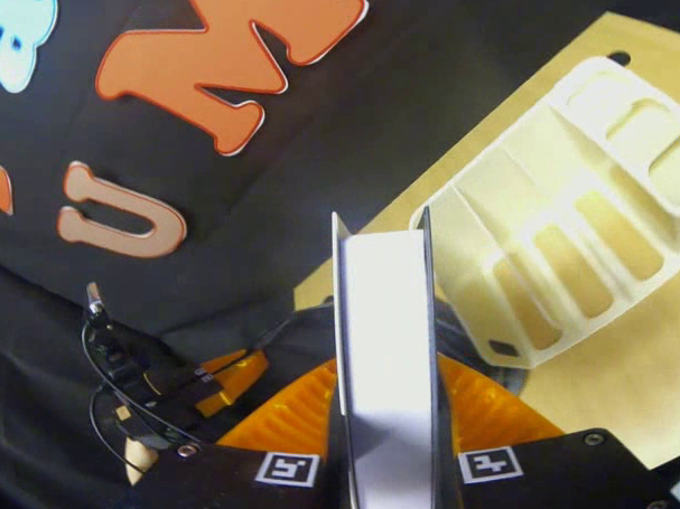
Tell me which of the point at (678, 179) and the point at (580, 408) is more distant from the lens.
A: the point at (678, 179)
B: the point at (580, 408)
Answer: B
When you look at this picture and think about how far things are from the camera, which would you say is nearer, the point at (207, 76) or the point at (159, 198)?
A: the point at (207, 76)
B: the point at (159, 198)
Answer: A
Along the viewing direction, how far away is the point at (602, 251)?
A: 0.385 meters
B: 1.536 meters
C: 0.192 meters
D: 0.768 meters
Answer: A
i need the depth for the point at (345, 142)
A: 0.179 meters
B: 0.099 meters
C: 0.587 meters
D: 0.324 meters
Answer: C
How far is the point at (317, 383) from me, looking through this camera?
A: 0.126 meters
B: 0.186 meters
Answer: A
